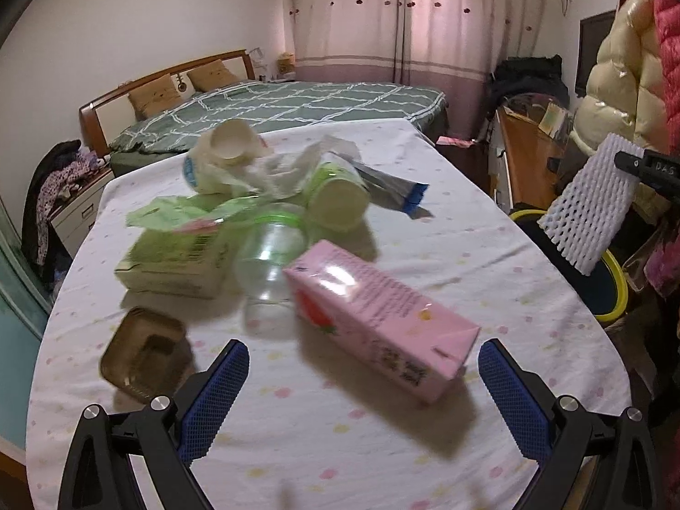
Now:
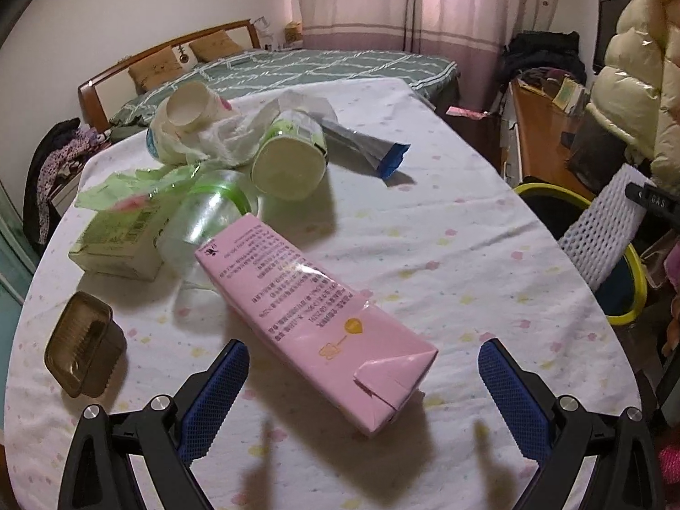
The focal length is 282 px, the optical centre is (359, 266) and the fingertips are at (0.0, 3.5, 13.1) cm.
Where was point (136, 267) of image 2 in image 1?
[202, 284]
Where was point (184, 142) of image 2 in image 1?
[232, 174]
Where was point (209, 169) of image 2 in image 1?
[266, 201]
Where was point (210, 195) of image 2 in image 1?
[277, 224]
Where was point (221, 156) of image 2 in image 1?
[270, 190]
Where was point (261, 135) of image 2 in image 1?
[306, 174]
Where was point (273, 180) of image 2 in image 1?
[327, 214]
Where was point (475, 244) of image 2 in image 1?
[485, 263]
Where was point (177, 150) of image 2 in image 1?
[222, 181]
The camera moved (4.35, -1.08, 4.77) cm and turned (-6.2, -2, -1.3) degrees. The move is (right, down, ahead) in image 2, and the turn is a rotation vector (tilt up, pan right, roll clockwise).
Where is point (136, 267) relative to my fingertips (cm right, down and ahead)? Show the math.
In image 1: (202, 284)
Lens distortion: too large to triangulate
Depth by eye ≈ 16.1 cm
Right of the camera ≈ -16.6 cm
Down from the camera ≈ 0.1 cm
Offset = (right, down, depth) − fingertips = (-16.6, 0.1, 16.1) − (0.0, 3.5, 13.1) = (-16.6, -3.4, 3.0) cm
Between the fingers? no
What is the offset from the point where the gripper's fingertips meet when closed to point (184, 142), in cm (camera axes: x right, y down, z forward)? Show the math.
In image 1: (232, 174)
Lens distortion: too large to triangulate
Depth by eye ≈ 21.8 cm
Right of the camera ≈ -17.2 cm
Down from the camera ≈ -12.2 cm
Offset = (right, down, depth) − fingertips = (-17.2, -12.2, 21.8) − (0.0, 3.5, 13.1) = (-17.2, -15.7, 8.7) cm
Between the fingers? no
